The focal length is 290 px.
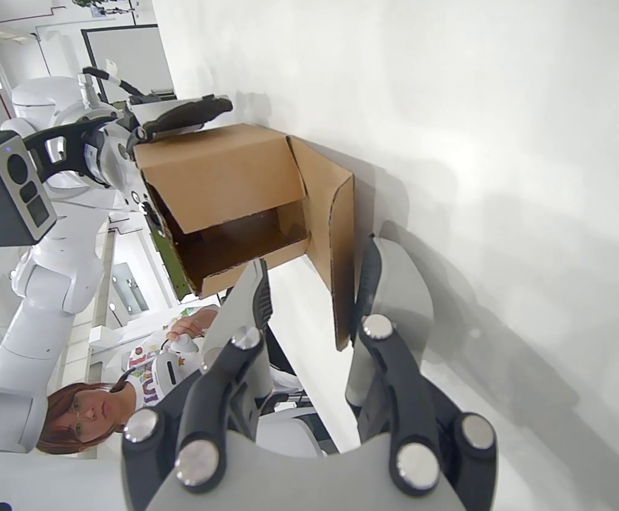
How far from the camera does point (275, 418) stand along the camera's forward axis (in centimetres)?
56.5

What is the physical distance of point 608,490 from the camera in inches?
2.34

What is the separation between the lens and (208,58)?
0.283m

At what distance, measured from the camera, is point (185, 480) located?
51 millimetres

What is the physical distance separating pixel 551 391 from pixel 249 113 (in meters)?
0.242

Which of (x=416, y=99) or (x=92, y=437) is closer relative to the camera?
(x=416, y=99)

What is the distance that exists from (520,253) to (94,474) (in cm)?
58.2

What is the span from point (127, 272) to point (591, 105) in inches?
262.61

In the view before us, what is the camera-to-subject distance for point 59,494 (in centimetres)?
34.5

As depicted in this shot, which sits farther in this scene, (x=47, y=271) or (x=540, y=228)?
(x=47, y=271)

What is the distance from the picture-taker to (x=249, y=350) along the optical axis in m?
0.083

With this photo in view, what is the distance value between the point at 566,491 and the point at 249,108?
0.871 feet

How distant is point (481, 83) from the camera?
6.4 centimetres

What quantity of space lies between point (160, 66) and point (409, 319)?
183.8 centimetres

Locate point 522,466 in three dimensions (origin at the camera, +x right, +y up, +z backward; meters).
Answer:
(0.070, -0.070, -0.085)

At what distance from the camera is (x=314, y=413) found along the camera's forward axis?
0.596m

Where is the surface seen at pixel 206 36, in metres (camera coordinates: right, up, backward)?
(-0.097, 0.204, -0.267)

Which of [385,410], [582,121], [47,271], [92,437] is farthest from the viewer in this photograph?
[92,437]

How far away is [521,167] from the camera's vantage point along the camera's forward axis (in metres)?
0.062

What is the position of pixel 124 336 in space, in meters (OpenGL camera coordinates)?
(-3.766, -1.649, -5.758)

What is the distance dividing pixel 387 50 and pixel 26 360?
66.1 cm

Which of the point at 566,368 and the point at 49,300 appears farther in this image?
the point at 49,300

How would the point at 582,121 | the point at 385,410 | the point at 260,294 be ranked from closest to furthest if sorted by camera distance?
1. the point at 582,121
2. the point at 385,410
3. the point at 260,294
